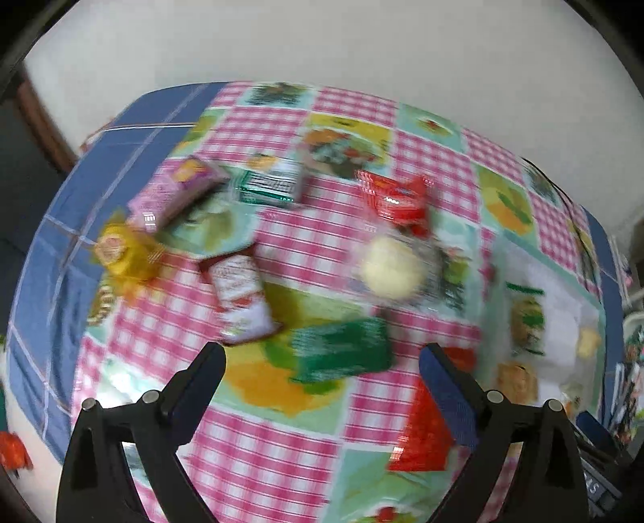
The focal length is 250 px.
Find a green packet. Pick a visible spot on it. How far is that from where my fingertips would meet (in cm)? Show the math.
Where the fingertips would meet: at (320, 341), depth ≈ 13.1 cm
Green packet: at (342, 354), depth ≈ 17.4 cm
Ahead = object depth − fingertip depth = 17.4 − 13.1 = 4.3 cm
Right of the fingertips ≈ 1.6 cm
Down from the fingertips ≈ 2.2 cm
Total distance = √(ahead² + right² + down²) = √(4.3² + 1.6² + 2.2²) = 5.1 cm
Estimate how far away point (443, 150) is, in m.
0.289
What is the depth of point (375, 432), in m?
0.174
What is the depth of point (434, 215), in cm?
25.2
